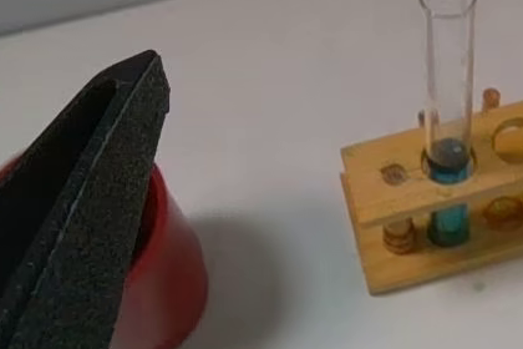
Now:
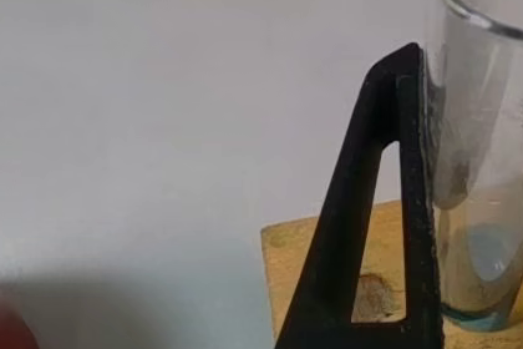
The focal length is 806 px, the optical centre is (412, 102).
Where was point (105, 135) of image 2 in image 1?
[220, 136]
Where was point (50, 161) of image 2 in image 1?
[188, 153]
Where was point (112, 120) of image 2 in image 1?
[223, 127]
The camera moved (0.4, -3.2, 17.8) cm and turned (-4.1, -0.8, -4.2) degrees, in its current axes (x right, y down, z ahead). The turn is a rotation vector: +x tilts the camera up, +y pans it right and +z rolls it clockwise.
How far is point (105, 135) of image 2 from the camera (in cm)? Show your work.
In image 1: (220, 136)
Lens distortion: small
Corrected for the turn = (220, 136) rotated by (4.1, 0.8, 4.2) degrees = (232, 65)
Parallax in x = 232 - 105 = 127 px
Pixels from centre = 232 - 412 = -180 px
Depth = (focal length × move right - pixels from centre × move ahead) / parallax = (806 × 0.4 - (-180) × 17.8) / 127 = (322.4 - (-3204)) / 127 = 3526.4 / 127 = 27.8 cm
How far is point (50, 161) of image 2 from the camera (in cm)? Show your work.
In image 1: (188, 153)
Lens distortion: small
Corrected for the turn = (188, 153) rotated by (4.1, 0.8, 4.2) degrees = (199, 79)
Parallax in x = 199 - 50 = 149 px
Pixels from centre = 199 - 412 = -213 px
Depth = (focal length × move right - pixels from centre × move ahead) / parallax = (806 × 0.4 - (-213) × 17.8) / 149 = (322.4 - (-3791.4)) / 149 = 4113.8 / 149 = 27.6 cm
